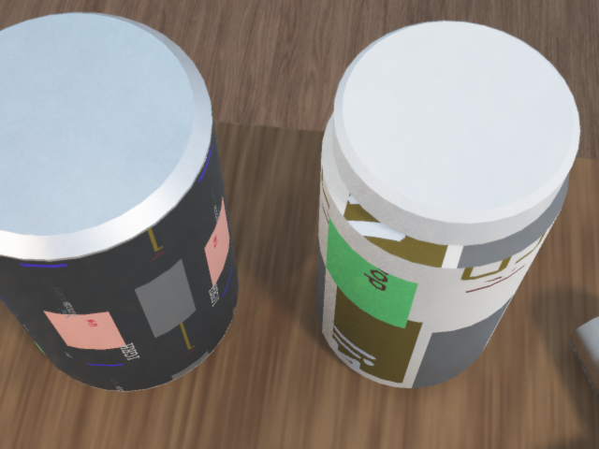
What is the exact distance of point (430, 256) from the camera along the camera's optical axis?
20.2 centimetres

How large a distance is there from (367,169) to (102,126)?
0.066 metres

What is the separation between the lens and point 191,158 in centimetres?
20.7

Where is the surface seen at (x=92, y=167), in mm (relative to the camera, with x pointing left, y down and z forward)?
(49, -13, 204)

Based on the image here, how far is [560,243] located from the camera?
317 mm

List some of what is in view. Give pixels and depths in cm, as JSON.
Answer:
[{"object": "can", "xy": [111, 201], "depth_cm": 20.0}]

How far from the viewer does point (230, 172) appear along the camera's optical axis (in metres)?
0.332

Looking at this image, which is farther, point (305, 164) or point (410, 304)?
point (305, 164)

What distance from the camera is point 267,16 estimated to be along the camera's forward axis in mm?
1226

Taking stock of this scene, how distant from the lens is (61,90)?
215 mm

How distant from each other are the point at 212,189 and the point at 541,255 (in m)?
0.144

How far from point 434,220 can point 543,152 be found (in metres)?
0.030

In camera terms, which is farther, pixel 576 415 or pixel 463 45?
pixel 576 415

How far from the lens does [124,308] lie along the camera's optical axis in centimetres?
22.8

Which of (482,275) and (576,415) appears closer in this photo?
(482,275)

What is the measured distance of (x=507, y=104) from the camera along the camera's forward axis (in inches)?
7.89

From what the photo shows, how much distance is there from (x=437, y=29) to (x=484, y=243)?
0.054 m

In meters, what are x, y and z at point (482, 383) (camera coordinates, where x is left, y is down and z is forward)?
(-0.062, 0.054, 0.293)
